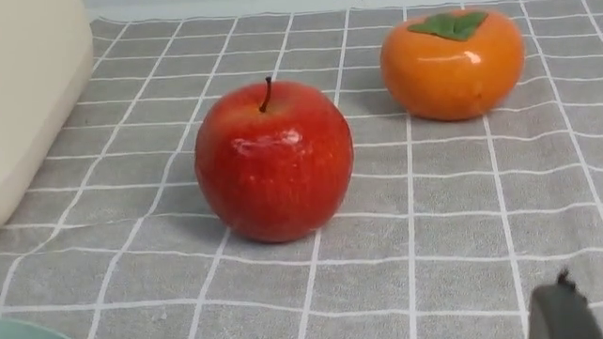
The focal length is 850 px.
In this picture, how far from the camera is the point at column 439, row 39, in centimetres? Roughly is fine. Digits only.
51

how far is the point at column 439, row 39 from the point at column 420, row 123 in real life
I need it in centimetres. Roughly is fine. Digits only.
6

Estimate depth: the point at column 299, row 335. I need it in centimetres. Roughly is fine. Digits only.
38

